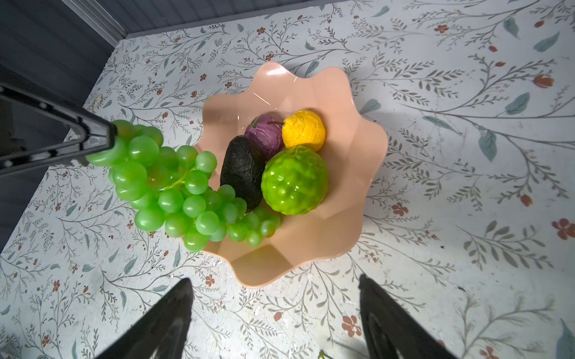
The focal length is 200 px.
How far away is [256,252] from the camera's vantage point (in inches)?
8.82

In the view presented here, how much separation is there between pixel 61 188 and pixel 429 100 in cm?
72.1

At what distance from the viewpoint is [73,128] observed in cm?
11.9

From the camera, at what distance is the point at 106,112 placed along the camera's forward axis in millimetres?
498

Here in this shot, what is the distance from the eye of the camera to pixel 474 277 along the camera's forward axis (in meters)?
0.19

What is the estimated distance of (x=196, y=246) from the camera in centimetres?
17.4

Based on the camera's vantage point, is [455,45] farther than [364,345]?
Yes

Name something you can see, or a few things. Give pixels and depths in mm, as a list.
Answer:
- fruit bowl [358,173]: 209 mm

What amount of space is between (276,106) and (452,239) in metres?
0.25

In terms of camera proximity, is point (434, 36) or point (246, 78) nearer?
point (434, 36)

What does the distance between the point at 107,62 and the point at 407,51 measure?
29.73 inches

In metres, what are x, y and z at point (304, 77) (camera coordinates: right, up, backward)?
(0.045, 0.151, -0.331)

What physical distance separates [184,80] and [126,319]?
1.365 feet

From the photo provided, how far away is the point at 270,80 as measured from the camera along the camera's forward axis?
278mm

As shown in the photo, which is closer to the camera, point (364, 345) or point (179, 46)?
point (364, 345)

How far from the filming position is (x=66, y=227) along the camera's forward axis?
16.06 inches

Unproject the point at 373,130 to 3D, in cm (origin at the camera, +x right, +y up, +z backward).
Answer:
(9.6, 4.1, -19.9)

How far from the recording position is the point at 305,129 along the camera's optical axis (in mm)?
228
